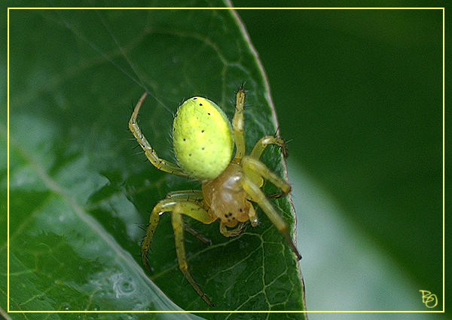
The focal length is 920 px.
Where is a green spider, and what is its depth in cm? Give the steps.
Position in the image: (213, 173)
Edges: (201, 96), (212, 305)
Size in pixels = sqrt((212 - 201)^2 + (305 - 96)^2) = 209 px
Real size: about 1.0 cm
Distance = focal length * real size / size in pixels = 920 * 1.0 / 209 = 4.4 cm
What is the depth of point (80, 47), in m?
0.046
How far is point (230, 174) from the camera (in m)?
0.048
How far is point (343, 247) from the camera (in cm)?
5.5
